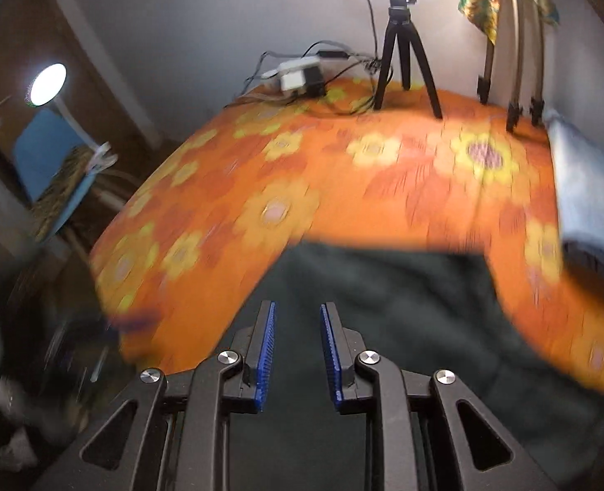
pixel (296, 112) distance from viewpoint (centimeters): 44.0
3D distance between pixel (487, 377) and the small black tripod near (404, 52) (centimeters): 44.4
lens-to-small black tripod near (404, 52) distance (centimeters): 30.6
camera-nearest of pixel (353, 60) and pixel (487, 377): pixel (487, 377)
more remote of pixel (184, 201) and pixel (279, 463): pixel (184, 201)
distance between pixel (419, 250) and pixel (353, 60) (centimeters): 42.1
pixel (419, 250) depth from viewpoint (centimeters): 20.7
